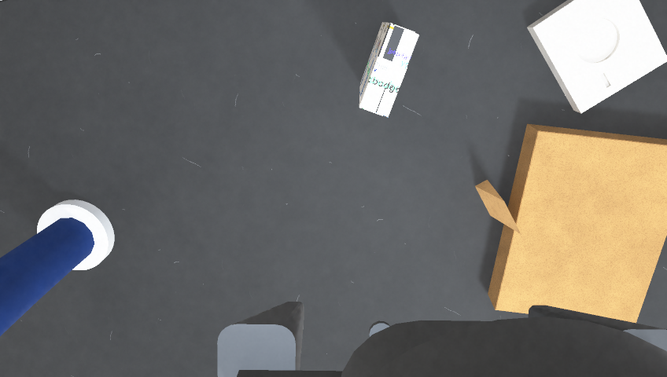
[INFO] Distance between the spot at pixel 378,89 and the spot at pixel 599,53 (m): 0.279 m
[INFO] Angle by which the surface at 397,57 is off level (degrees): 0°
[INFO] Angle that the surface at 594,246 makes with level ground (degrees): 0°
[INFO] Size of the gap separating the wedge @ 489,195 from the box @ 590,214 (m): 0.005 m
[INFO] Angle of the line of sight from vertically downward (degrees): 19°
